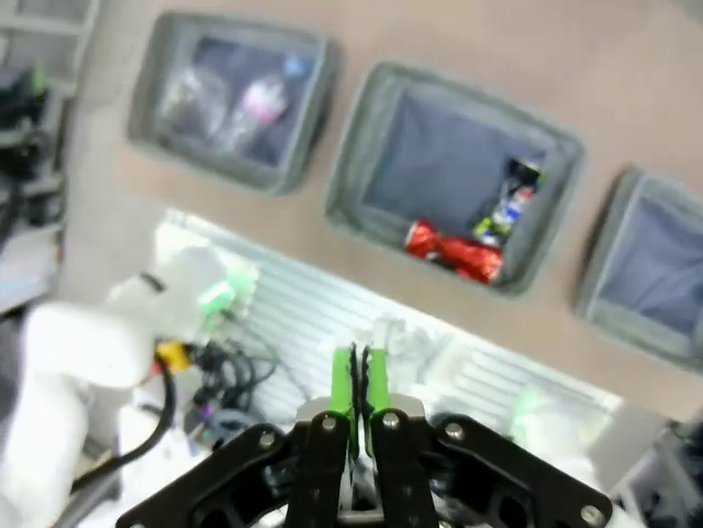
Estimate the camera's range to the point at x=114, y=113. Give it in centimeters. Roughly is fine. Tell me briefly. -> 166 cm, roughly.
Which has the lower depth value, the point at x=33, y=199 or the point at x=175, y=307? Tell me briefly. -> Closer: the point at x=175, y=307
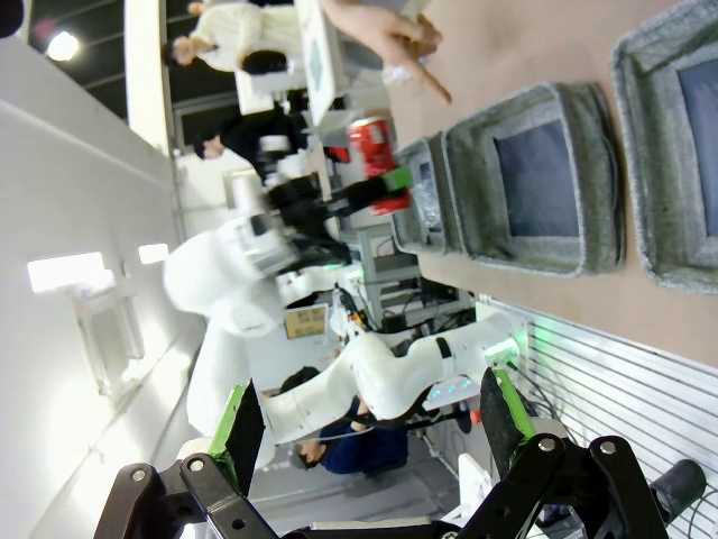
Estimate the camera's range to the point at x=374, y=455. Give it in centimeters. Roughly is fine. Tell me briefly. -> 286 cm, roughly.
Which has the lower depth value, the point at x=444, y=474 or the point at x=73, y=392? Tell me briefly. -> Closer: the point at x=73, y=392
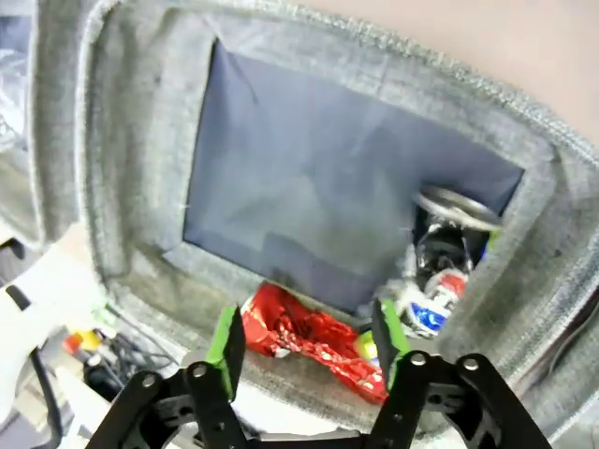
Estimate the camera's range to the point at x=416, y=37. Give it in centimeters. Roughly is fine. Tell me briefly. -> 16 cm, roughly.
Which has the lower depth value, the point at x=581, y=140 or the point at x=445, y=81? Tell me briefly. -> Closer: the point at x=581, y=140
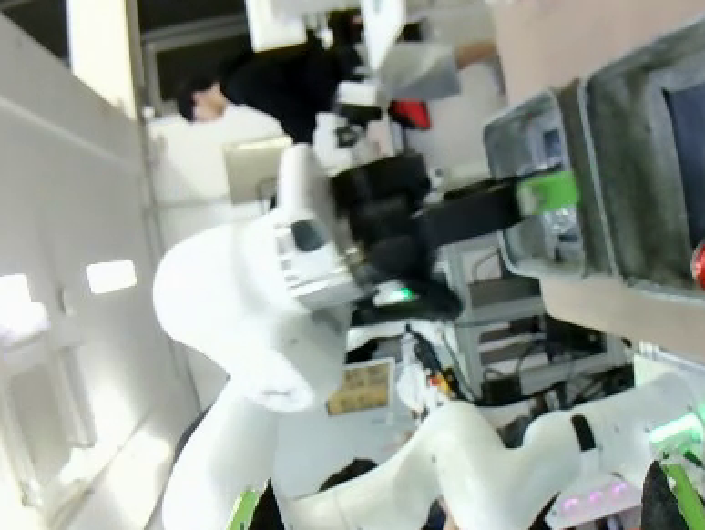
Estimate the camera's range to the point at x=587, y=416. Give it in centimeters. Roughly is fine. Tell me briefly. -> 89 cm, roughly.
Which has the lower depth value, the point at x=197, y=325 or the point at x=514, y=381? Tell me briefly. -> Closer: the point at x=197, y=325
